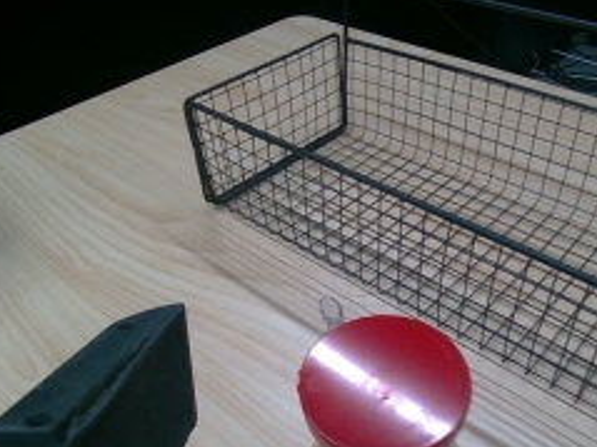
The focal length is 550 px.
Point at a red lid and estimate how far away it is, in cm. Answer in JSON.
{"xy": [385, 383], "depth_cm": 13.3}
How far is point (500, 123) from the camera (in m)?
0.460
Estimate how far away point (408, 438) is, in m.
0.122
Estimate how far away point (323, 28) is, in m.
0.620
